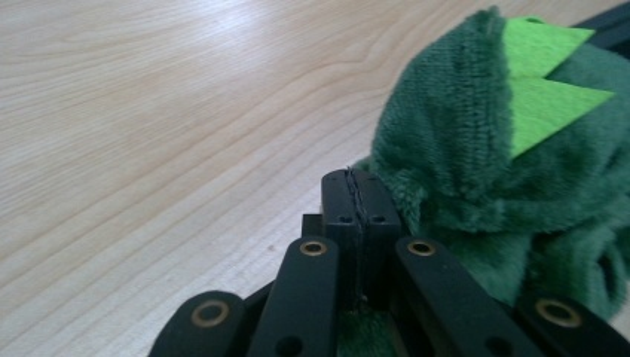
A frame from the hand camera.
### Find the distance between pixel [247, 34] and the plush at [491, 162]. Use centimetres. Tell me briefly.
The actual distance between pixel [247, 34] and the plush at [491, 162] is close to 17.3cm.

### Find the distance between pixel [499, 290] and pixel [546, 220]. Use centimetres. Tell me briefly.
The actual distance between pixel [499, 290] and pixel [546, 220] is close to 2.2cm.

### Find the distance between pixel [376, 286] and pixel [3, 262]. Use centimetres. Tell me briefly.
The actual distance between pixel [376, 286] and pixel [3, 262] is close to 14.4cm.

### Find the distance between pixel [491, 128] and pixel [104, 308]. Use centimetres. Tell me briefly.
The actual distance between pixel [491, 128] and pixel [104, 308] is close to 15.1cm.

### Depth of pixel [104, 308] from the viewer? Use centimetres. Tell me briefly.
Pixel [104, 308] appears at a camera distance of 12.4cm.

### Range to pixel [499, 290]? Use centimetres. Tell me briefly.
From the viewpoint of this photo, pixel [499, 290] is 8.6cm away.

